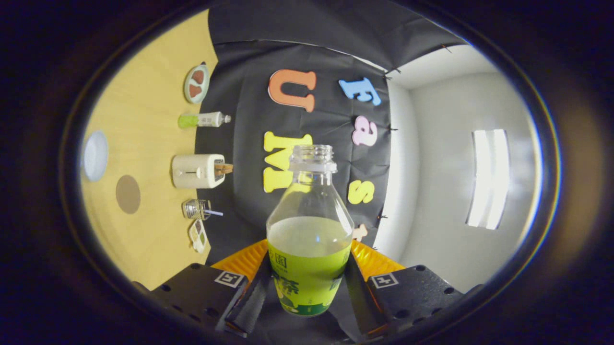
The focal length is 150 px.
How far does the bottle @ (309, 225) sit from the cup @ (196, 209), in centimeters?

Roughly 60.6 cm in a straight line.

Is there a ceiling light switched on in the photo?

Yes, it is lit.

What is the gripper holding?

A clear bottle with a green label

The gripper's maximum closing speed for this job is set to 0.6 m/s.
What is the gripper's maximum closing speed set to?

0.6 m/s

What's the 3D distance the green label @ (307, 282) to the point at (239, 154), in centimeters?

Roughly 76.3 cm in a straight line.

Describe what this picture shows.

A sideways fisheye view shows a gripper with orange fingers holding a clear bottle with a green label, with a pale yellow table of small items on one side and colourful letters on a black backdrop behind.

